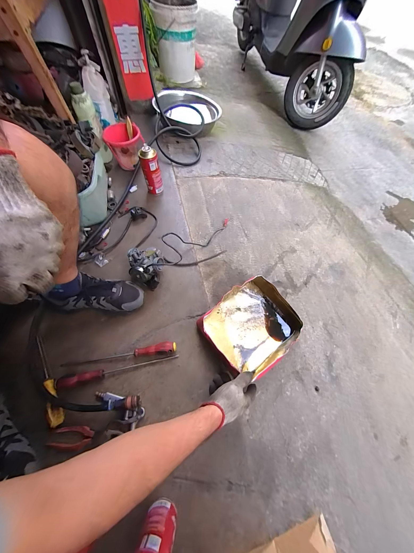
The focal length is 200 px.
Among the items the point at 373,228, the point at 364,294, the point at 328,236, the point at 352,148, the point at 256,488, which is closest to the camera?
the point at 256,488

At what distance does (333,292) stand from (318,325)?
17.0cm

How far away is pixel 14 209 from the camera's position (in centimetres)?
17.8

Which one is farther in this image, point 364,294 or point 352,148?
point 352,148

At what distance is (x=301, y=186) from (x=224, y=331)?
999 millimetres

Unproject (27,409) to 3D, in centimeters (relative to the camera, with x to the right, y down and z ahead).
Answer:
(-46.4, 34.3, 51.1)

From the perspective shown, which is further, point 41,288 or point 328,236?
point 328,236

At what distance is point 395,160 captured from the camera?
4.937ft

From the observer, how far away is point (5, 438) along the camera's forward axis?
426 millimetres

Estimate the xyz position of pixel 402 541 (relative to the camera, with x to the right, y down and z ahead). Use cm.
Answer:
(45.5, 61.7, 46.0)

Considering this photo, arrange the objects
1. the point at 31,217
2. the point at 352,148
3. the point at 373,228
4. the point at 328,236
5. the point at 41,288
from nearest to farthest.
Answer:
the point at 31,217 < the point at 41,288 < the point at 328,236 < the point at 373,228 < the point at 352,148

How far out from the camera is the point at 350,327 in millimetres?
710

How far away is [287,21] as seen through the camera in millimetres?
1588

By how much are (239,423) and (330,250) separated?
2.594 ft

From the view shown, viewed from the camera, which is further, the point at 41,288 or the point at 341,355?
the point at 341,355

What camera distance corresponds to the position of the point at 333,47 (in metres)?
1.251

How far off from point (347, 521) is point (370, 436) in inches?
7.98

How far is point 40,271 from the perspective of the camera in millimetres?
206

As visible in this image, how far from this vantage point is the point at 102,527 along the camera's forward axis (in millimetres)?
223

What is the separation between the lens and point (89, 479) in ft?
0.799

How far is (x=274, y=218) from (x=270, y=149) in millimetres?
636

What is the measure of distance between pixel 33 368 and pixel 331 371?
2.910 ft

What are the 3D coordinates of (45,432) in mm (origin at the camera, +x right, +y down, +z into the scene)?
(-393, 380, 483)
